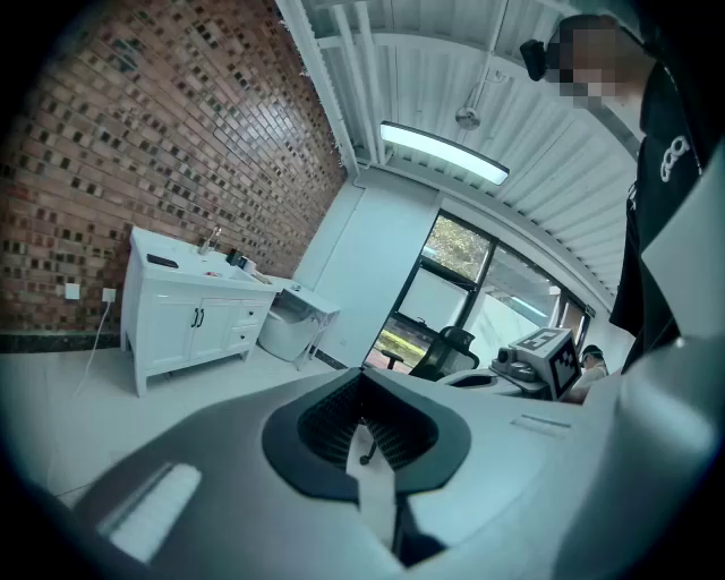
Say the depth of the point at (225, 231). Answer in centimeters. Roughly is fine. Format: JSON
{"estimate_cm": 110}
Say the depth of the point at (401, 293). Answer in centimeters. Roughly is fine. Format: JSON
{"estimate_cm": 225}
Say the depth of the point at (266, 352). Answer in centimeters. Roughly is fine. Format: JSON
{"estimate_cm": 166}
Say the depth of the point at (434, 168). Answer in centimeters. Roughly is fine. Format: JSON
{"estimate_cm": 192}
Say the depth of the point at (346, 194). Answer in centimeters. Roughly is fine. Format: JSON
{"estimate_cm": 223}
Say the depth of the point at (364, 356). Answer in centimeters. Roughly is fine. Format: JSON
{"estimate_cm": 205}
